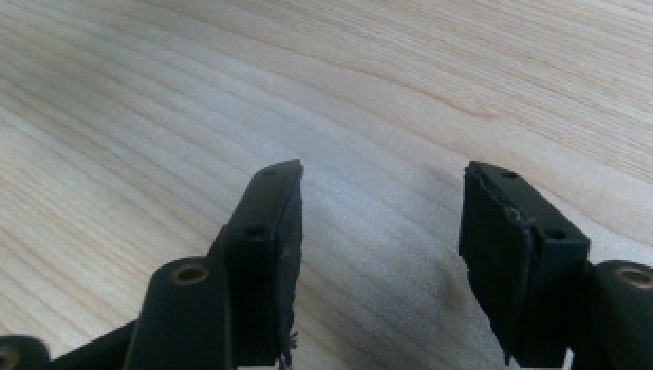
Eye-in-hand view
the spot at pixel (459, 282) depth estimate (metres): 0.12
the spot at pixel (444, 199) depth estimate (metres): 0.13
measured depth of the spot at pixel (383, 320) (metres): 0.11
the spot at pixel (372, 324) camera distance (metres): 0.11
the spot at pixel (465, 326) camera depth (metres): 0.11
